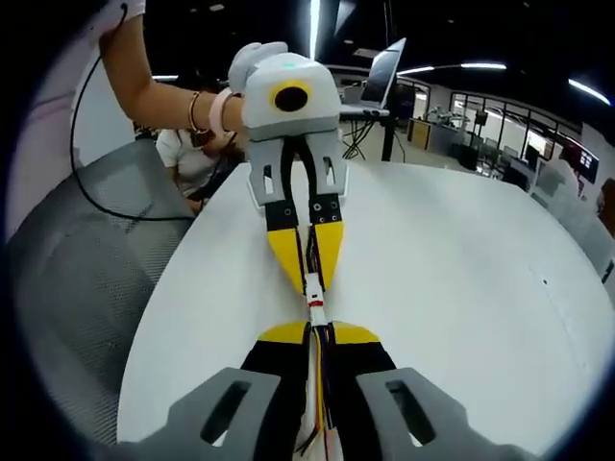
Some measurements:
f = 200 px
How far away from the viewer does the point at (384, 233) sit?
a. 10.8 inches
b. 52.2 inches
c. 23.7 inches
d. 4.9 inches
a.
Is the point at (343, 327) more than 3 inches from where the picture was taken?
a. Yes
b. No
a.
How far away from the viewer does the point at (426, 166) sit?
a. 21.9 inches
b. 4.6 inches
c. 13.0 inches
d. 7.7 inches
a.
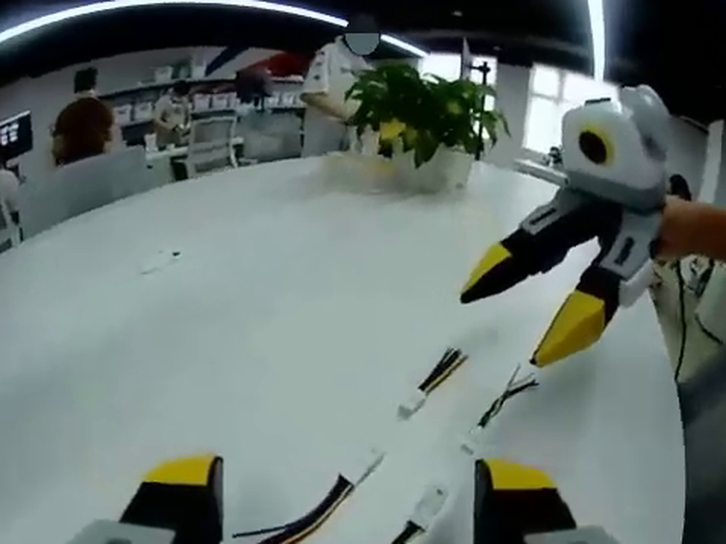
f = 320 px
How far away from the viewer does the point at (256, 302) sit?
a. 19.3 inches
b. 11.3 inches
b.
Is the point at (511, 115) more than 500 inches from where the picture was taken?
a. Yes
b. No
b.
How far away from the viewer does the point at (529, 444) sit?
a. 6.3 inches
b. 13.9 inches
a.
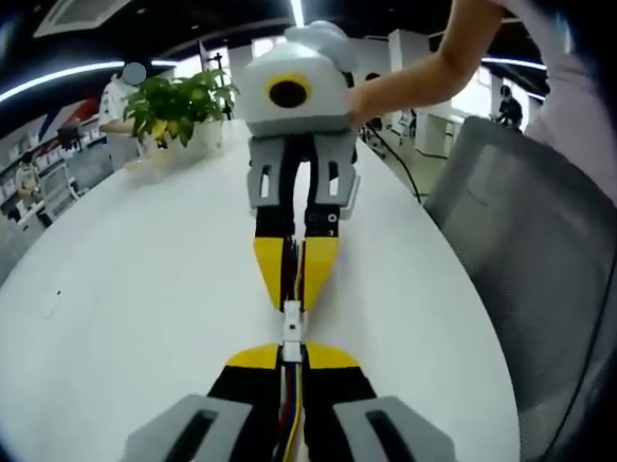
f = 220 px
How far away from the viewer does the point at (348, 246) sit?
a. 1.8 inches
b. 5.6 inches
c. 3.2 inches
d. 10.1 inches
d.
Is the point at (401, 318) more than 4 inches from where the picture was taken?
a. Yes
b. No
a.
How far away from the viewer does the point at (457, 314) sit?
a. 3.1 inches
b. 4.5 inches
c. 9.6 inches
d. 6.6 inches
d.
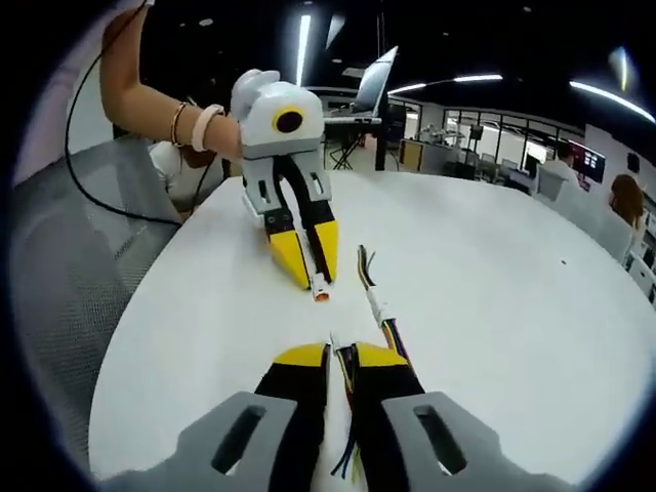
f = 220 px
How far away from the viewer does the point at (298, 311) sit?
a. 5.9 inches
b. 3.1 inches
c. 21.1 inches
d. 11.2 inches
a.
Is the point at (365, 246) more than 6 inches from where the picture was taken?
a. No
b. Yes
b.
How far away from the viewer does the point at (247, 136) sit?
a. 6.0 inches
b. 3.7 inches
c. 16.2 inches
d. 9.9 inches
a.
